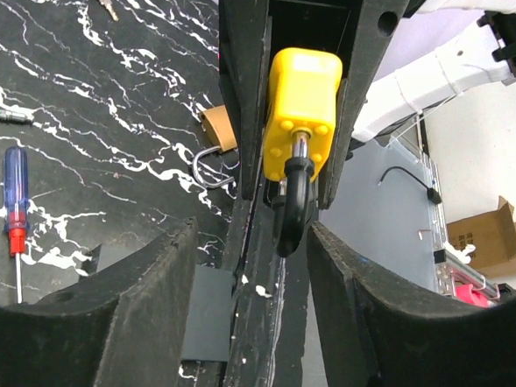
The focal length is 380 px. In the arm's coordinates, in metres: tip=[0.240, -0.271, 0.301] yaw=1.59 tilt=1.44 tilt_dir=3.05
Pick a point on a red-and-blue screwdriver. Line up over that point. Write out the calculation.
Red-and-blue screwdriver: at (16, 161)
Where the gripper would land: (249, 225)
Error right in the picture: about -0.069 m
Error up in the picture: about 0.133 m
Picture right, in the arm's axes = (cos(yaw), sin(yaw)) = (cos(1.59), sin(1.59)) = (-0.019, 1.000)
Picture up, in the arm's axes = (-sin(yaw), cos(yaw)) = (-1.000, -0.019)
Move = error right * picture right + error up * picture up = -0.069 * (-0.019, 1.000) + 0.133 * (-1.000, -0.019) = (-0.132, -0.072) m
Target = tip + move = (0.240, -0.271) + (-0.132, -0.072) = (0.108, -0.343) m
Length of the move = sqrt((-0.132)^2 + (-0.072)^2) = 0.150 m
Lined up to begin with (within 0.02 m)? 0.150 >= 0.02, so no
